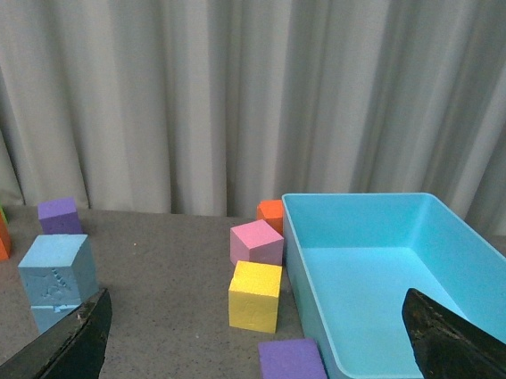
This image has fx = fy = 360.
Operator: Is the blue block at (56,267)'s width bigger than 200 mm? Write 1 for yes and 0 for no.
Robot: 0
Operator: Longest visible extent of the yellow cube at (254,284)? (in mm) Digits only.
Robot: 82
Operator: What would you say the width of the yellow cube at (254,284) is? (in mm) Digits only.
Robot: 58
